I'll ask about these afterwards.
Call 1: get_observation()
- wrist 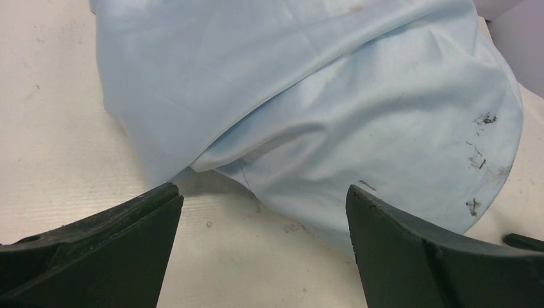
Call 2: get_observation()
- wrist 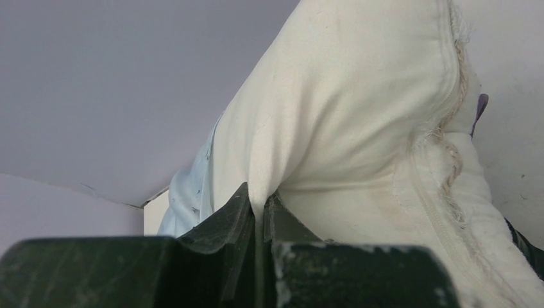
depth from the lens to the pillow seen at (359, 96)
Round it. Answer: 13cm
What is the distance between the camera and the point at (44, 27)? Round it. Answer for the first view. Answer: 30cm
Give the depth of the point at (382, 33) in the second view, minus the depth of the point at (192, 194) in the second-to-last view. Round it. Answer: -18cm
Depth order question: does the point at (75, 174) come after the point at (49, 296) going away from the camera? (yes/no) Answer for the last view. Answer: Yes
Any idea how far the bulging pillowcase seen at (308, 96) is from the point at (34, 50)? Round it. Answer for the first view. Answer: 30cm
